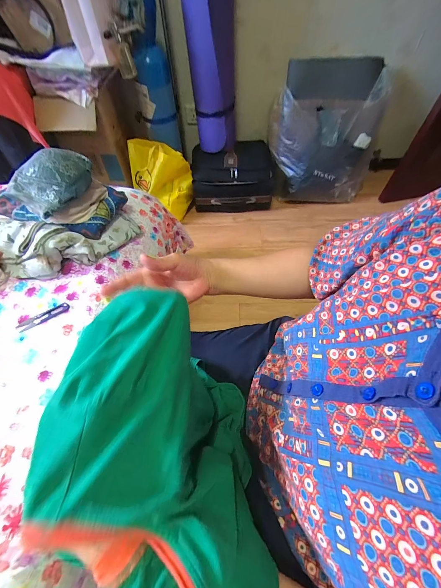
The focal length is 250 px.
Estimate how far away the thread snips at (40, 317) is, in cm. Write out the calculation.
Endpoints: (17, 329), (69, 305)
Real size: about 12.3 cm
Size in the image = sqrt((69 - 17)^2 + (329 - 305)^2) = 57 px
Depth = focal length * real size / size in the image = 250 * 12.3 / 57 = 53.9 cm
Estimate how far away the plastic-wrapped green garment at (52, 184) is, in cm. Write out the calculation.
Endpoints: (27, 209), (82, 154)
Real size: about 17.8 cm
Size in the image = sqrt((82 - 27)^2 + (209 - 154)^2) = 78 px
Depth = focal length * real size / size in the image = 250 * 17.8 / 78 = 57.1 cm
